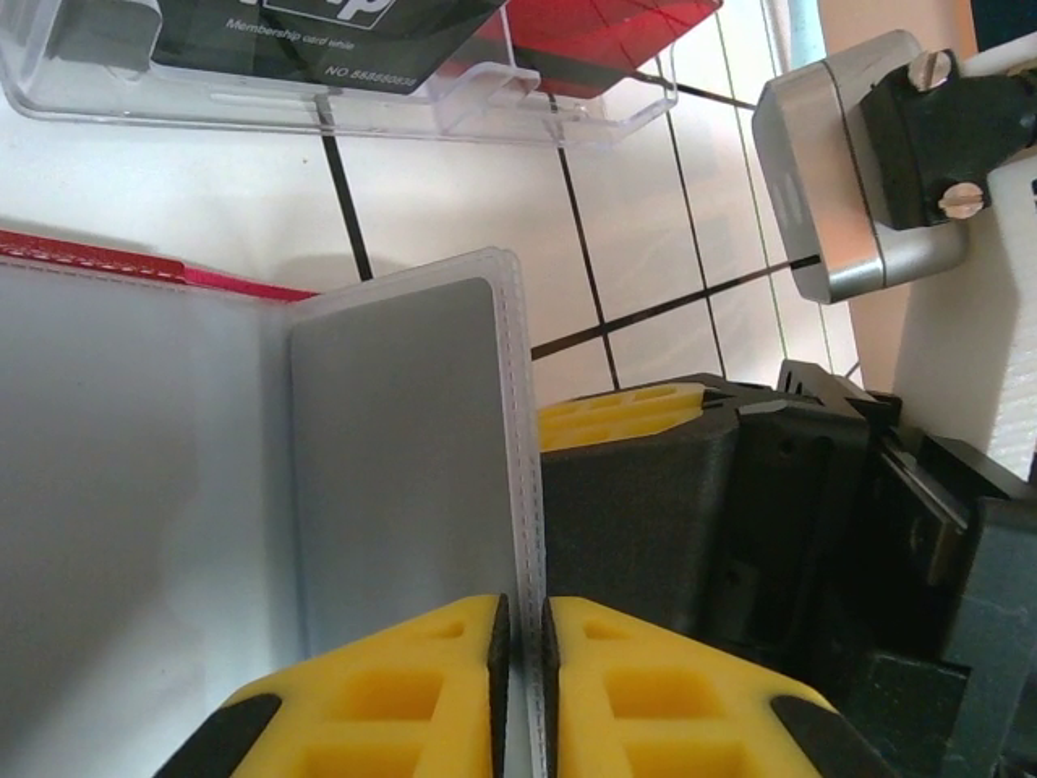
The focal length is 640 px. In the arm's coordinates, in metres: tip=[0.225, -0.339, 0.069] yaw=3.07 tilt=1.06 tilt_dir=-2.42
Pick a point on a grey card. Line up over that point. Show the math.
Grey card: at (405, 438)
Where the gripper would land: (404, 611)
Error right in the picture ≈ -0.007 m
Error up in the picture ≈ 0.029 m
Picture right, in the arm's axes = (cos(yaw), sin(yaw)) = (cos(3.07), sin(3.07)) = (-0.997, 0.072)
Picture up, in the arm's axes = (-sin(yaw), cos(yaw)) = (-0.072, -0.997)
Move = error right · picture right + error up · picture up = -0.007 · (-0.997, 0.072) + 0.029 · (-0.072, -0.997) = (0.005, -0.029) m
New position = tip + move = (0.225, -0.339) + (0.005, -0.029) = (0.230, -0.368) m
Length of the move = √(0.005² + (-0.029)²) = 0.029 m
Lined up to begin with (within 0.02 m)? 0.029 ≥ 0.02, so no
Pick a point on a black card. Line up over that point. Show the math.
Black card: at (308, 25)
Where the gripper would land: (404, 611)
Error right in the picture ≈ -0.021 m
Error up in the picture ≈ 0.109 m
Picture right, in the arm's axes = (cos(yaw), sin(yaw)) = (cos(3.07), sin(3.07)) = (-0.997, 0.072)
Picture up, in the arm's axes = (-sin(yaw), cos(yaw)) = (-0.072, -0.997)
Move = error right · picture right + error up · picture up = -0.021 · (-0.997, 0.072) + 0.109 · (-0.072, -0.997) = (0.013, -0.110) m
New position = tip + move = (0.225, -0.339) + (0.013, -0.110) = (0.238, -0.449) m
Length of the move = √(0.013² + (-0.110)²) = 0.111 m
Lined up to begin with (within 0.02 m)? 0.111 ≥ 0.02, so no
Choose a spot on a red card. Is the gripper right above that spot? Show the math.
Red card: at (600, 33)
Where the gripper would land: (404, 611)
Error right in the picture ≈ 0.065 m
Error up in the picture ≈ 0.158 m
Picture right, in the arm's axes = (cos(yaw), sin(yaw)) = (cos(3.07), sin(3.07)) = (-0.997, 0.072)
Picture up, in the arm's axes = (-sin(yaw), cos(yaw)) = (-0.072, -0.997)
Move = error right · picture right + error up · picture up = 0.065 · (-0.997, 0.072) + 0.158 · (-0.072, -0.997) = (-0.076, -0.153) m
New position = tip + move = (0.225, -0.339) + (-0.076, -0.153) = (0.149, -0.492) m
Length of the move = √((-0.076)² + (-0.153)²) = 0.171 m
Lined up (within 0.02 m)? 0.171 ≥ 0.02, so no
